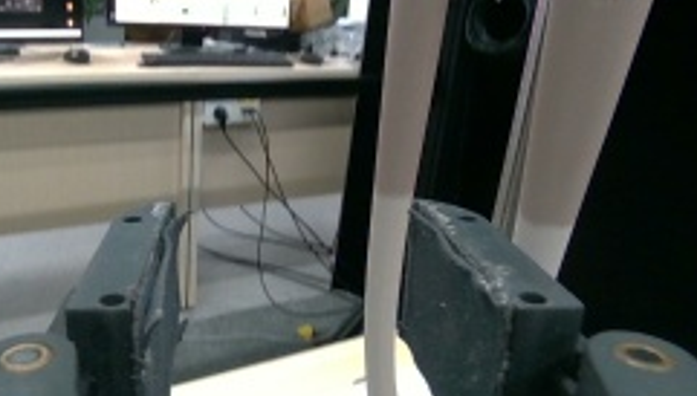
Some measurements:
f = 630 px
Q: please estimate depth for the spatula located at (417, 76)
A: 0.204 m
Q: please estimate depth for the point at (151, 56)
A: 1.834 m
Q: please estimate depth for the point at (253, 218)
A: 2.535 m
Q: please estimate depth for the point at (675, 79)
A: 1.205 m
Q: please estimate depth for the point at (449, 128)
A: 1.582 m
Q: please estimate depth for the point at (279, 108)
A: 1.899 m
